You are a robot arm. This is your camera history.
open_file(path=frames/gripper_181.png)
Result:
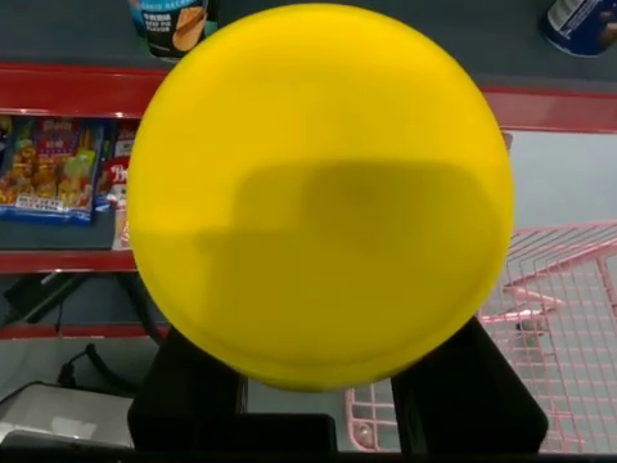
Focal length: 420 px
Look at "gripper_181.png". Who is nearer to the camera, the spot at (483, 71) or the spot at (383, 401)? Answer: the spot at (483, 71)
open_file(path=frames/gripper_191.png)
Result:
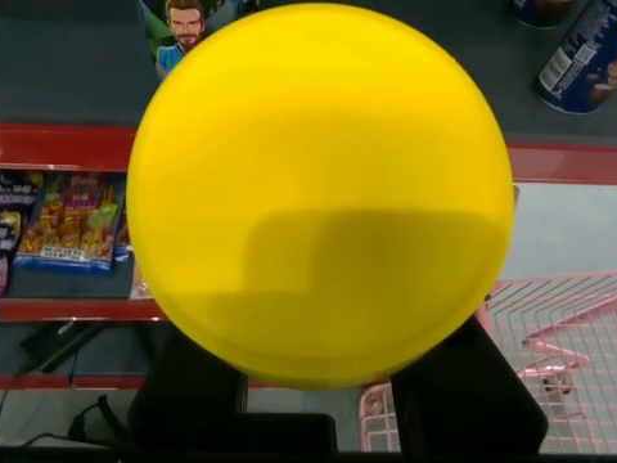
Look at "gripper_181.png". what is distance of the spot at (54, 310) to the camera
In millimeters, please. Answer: approx. 1012 mm
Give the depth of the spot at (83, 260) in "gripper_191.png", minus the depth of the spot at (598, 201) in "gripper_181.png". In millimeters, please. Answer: -824 mm
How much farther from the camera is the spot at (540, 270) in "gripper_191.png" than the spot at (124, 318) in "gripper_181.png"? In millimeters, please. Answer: 415 mm
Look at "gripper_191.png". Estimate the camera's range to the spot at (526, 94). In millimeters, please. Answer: approx. 449 mm
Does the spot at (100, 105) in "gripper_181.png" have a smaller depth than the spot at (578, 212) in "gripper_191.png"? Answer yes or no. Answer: yes
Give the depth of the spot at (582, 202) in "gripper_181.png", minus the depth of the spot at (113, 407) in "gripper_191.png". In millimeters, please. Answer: 457 mm
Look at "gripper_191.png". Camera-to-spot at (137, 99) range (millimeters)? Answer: approx. 377 mm
